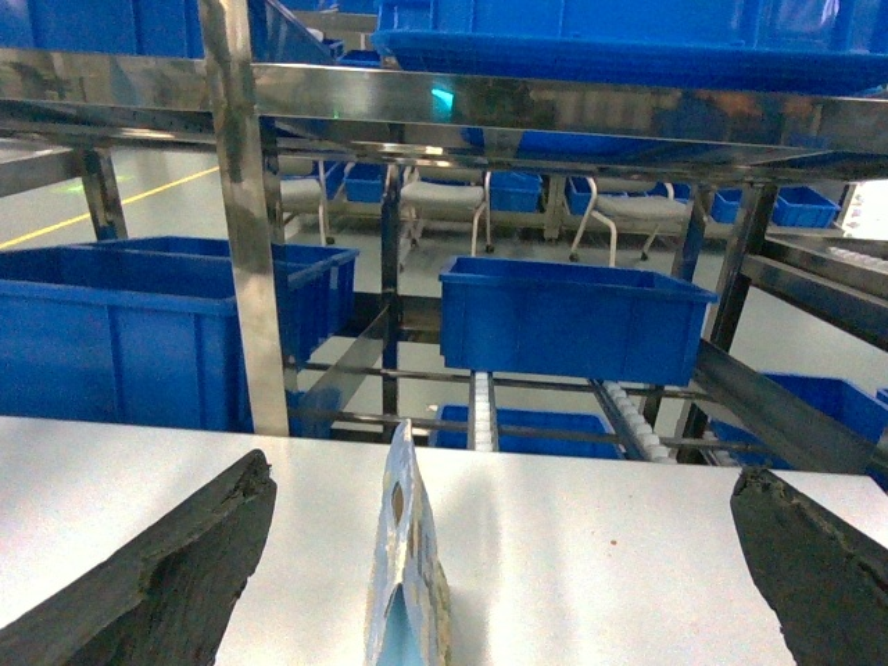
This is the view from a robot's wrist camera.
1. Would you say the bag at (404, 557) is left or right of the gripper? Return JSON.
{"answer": "left"}
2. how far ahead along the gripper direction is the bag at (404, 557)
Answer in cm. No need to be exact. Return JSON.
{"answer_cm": 10}
